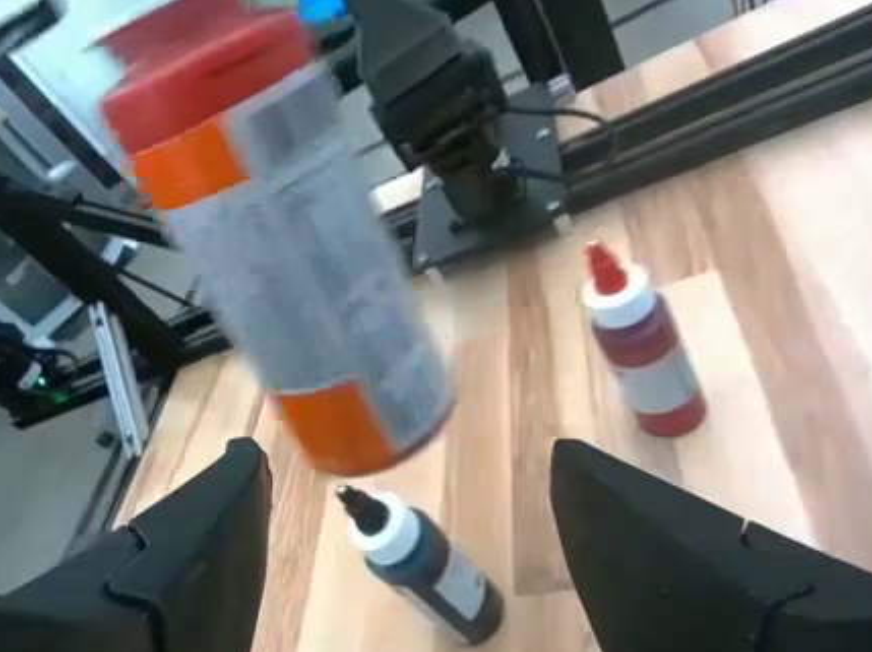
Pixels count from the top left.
| the red bottle @ (635, 328) side-to-side offset | 0.114 m to the right |
| distance from camera to the red bottle @ (635, 328) | 0.286 m |
